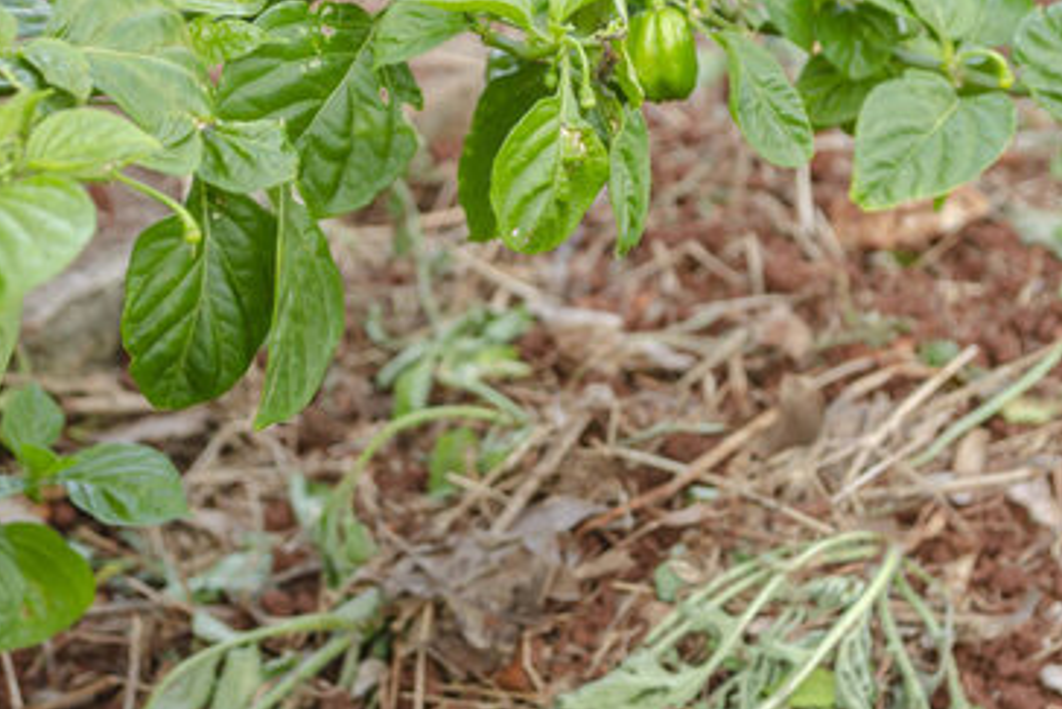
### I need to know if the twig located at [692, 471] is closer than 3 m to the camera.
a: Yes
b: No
a: Yes

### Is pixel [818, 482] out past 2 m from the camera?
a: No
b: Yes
a: No

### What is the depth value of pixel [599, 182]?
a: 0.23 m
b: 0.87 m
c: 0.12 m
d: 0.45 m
b: 0.87 m

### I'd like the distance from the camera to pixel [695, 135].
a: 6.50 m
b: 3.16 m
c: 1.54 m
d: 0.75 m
c: 1.54 m

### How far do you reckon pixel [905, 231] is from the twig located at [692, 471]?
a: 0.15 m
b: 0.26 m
b: 0.26 m

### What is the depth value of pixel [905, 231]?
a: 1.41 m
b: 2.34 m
a: 1.41 m

